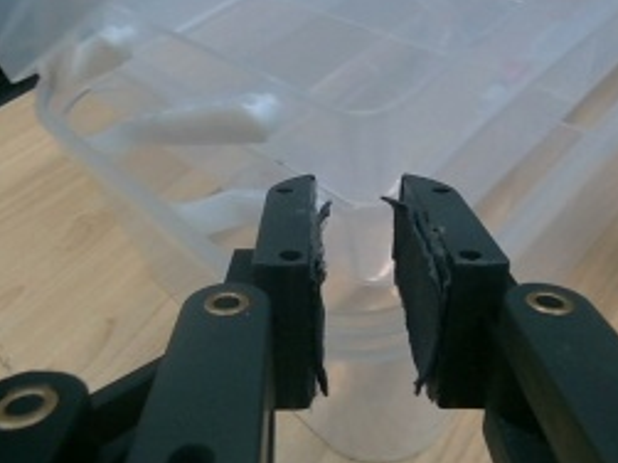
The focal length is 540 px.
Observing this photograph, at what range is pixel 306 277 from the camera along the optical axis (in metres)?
0.081

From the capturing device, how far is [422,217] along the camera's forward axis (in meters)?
0.095

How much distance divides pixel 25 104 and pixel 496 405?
42.3 centimetres

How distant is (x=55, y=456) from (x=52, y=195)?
1.005ft

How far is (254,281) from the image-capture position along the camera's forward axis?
0.081 meters

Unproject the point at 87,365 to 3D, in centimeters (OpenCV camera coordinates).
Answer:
(-9.9, 6.0, 24.2)

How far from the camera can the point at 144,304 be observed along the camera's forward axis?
26.1cm

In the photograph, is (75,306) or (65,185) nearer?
(75,306)

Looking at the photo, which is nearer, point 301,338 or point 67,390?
point 67,390

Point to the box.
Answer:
[358,254]

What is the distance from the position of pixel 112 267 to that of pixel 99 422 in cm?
22.8

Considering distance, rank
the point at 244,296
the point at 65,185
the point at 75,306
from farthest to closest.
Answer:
1. the point at 65,185
2. the point at 75,306
3. the point at 244,296

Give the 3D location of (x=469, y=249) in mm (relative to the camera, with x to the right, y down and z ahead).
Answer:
(25, 3, 82)

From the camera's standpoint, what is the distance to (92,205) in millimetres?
315

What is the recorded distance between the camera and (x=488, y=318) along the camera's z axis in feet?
0.262

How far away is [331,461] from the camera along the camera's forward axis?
198 millimetres

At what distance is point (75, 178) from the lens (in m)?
0.335
